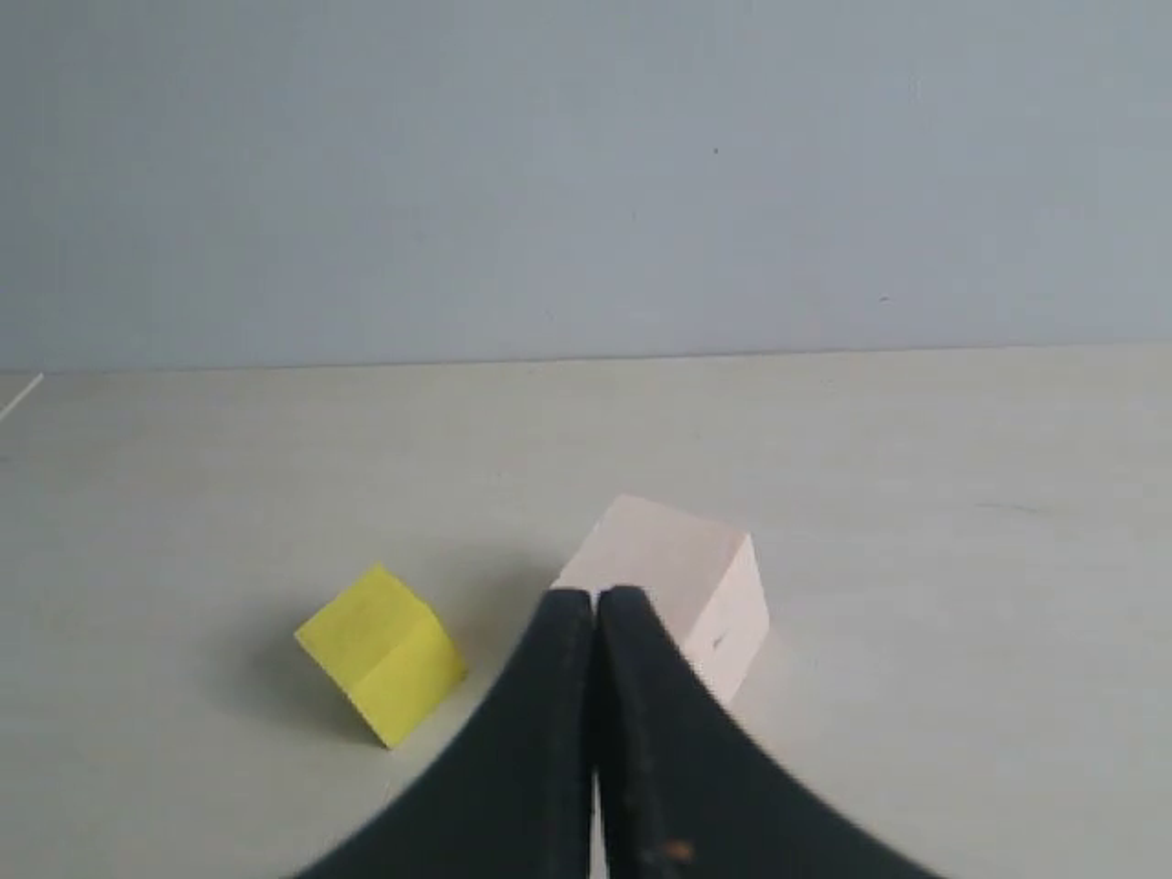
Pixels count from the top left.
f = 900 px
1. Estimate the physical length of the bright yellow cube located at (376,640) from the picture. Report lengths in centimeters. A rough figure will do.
8 cm.
